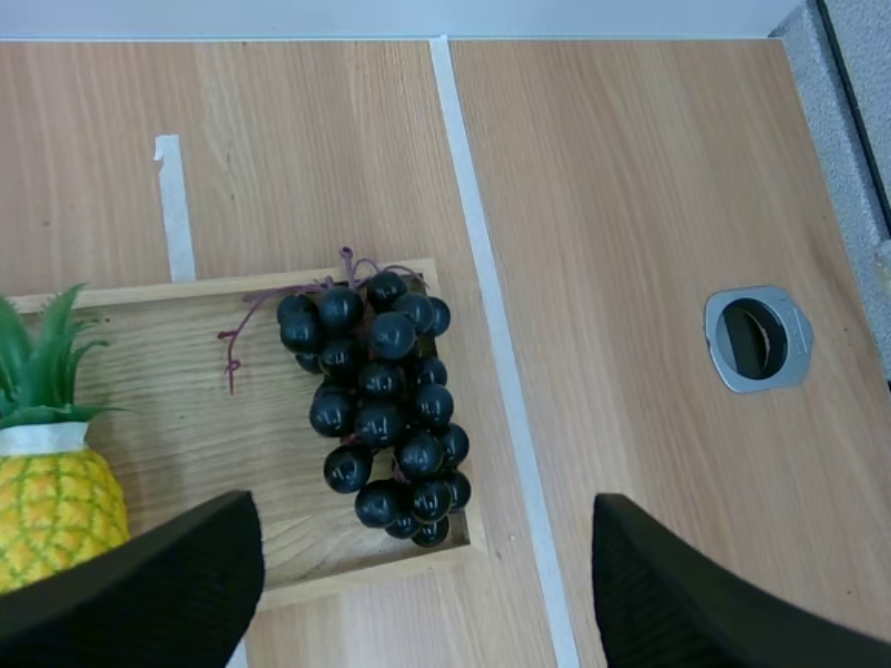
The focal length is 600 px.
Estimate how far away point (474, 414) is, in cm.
33.8
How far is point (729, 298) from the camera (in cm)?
39.5
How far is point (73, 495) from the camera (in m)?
0.234
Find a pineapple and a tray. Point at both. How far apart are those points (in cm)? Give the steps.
Pineapple: pixel (60, 497), depth ≈ 23.1 cm
Tray: pixel (190, 440), depth ≈ 29.3 cm
Gap in the image plane ≈ 2.3 cm
Depth gap = 29.3 - 23.1 = 6.2 cm
Total distance = √(gap in the image plane² + depth gap²) = √(2.3² + 6.2²) = 6.6 cm
